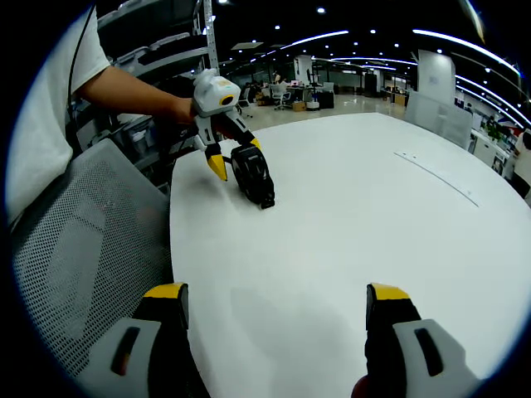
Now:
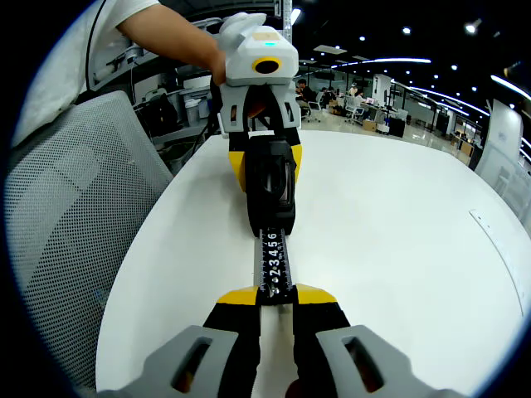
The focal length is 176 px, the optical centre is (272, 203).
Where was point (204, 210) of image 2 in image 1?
[210, 206]
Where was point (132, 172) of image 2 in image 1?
[137, 203]
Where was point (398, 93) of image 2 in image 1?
[321, 67]
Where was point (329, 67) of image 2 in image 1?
[249, 62]
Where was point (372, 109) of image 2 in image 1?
[299, 90]
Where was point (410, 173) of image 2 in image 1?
[339, 140]
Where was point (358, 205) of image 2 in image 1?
[305, 171]
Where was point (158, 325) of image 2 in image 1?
[224, 277]
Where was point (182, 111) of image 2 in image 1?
[129, 146]
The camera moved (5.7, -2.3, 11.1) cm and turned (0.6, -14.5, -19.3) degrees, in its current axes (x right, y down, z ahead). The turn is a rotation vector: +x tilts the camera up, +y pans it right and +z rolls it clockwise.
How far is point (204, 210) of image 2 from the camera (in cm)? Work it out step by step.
Same point in image 1: (210, 206)
Lens distortion: small
Corrected for the turn = (210, 206) rotated by (-0.6, 14.5, 19.3) degrees = (258, 195)
Shift in x = 258 - 204 = 54 px
Pixels from centre = 258 - 272 = -14 px
Depth = (focal length * move right - pixels from centre * move ahead) / shift = (176 * 5.7 - (-14) * 11.1) / 54 = (1003.2 - (-155.4)) / 54 = 1158.6 / 54 = 21.5 cm
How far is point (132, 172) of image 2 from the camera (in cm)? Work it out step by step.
Same point in image 1: (137, 203)
Lens distortion: too large to triangulate
Estimated depth ~ 20.3 cm
